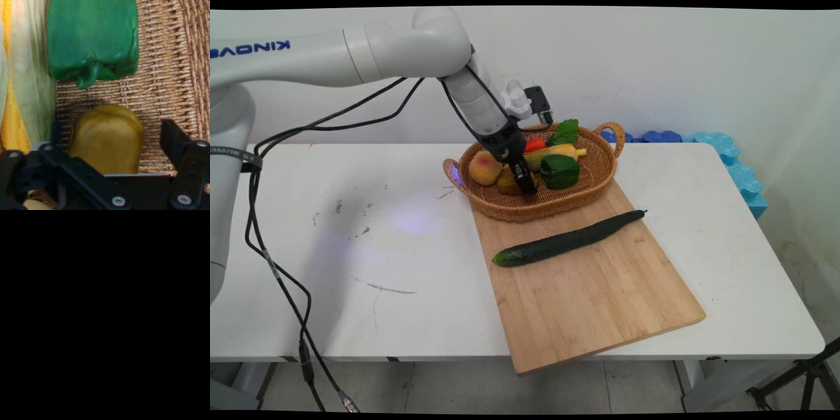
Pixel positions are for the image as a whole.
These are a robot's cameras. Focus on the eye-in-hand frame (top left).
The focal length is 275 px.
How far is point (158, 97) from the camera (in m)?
0.227
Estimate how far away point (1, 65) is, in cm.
19.9
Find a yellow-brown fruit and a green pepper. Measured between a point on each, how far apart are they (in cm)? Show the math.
Yellow-brown fruit: pixel (108, 136), depth ≈ 18.7 cm
Green pepper: pixel (91, 34), depth ≈ 17.8 cm
Offset across the image ≈ 6.8 cm
Depth offset = 18.7 − 17.8 = 0.9 cm
Distance = √(offset across the image² + depth offset²) = √(6.8² + 0.9²) = 6.9 cm
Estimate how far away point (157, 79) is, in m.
0.228
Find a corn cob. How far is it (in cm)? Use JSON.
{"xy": [19, 82], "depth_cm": 19.7}
